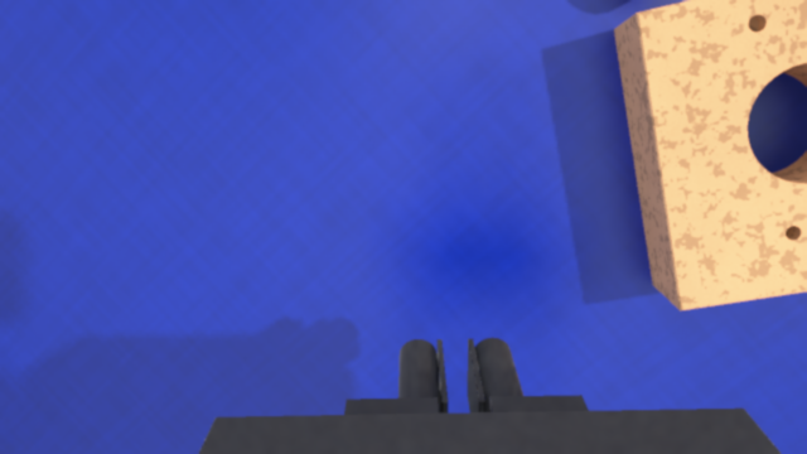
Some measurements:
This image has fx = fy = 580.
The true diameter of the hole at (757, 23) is 0.5 cm.
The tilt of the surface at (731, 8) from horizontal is 0 deg.
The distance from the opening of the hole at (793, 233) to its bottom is 0.8 cm.
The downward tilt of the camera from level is 77 deg.
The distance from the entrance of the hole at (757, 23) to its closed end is 0.5 cm.
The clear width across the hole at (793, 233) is 0.4 cm.
